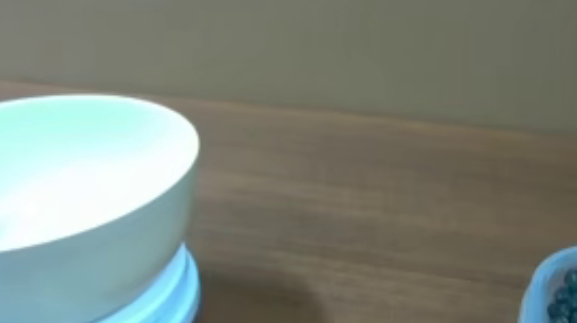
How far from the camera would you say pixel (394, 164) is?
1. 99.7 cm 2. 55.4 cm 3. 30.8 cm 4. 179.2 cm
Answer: 2
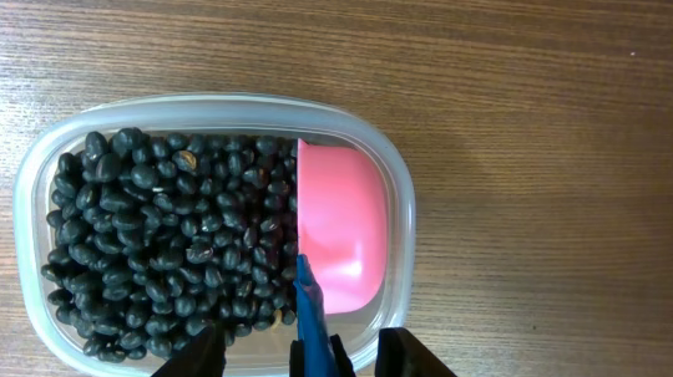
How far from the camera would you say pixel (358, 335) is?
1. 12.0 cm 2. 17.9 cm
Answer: 2
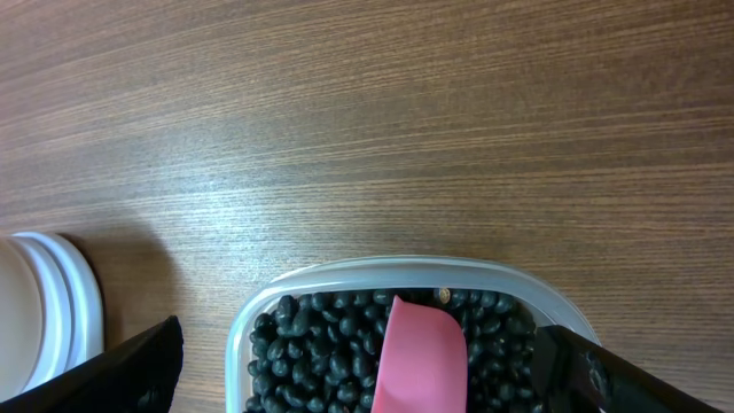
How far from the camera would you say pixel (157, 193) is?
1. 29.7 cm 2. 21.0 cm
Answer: 1
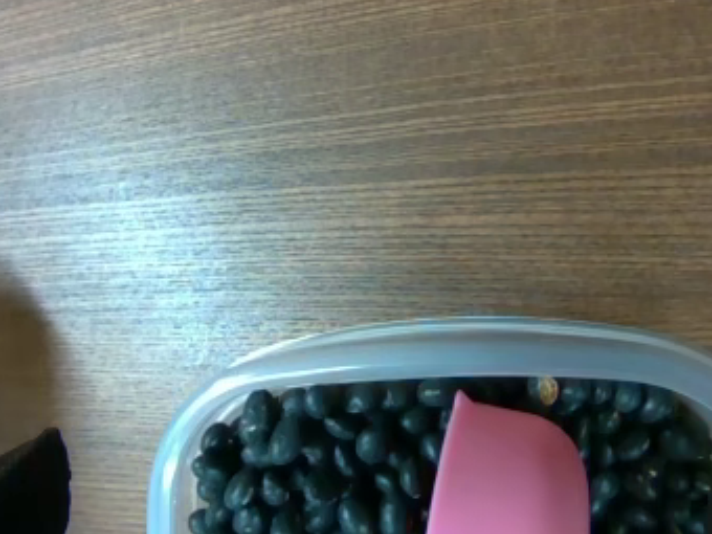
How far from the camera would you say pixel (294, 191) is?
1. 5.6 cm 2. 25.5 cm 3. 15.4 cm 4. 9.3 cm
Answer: 2
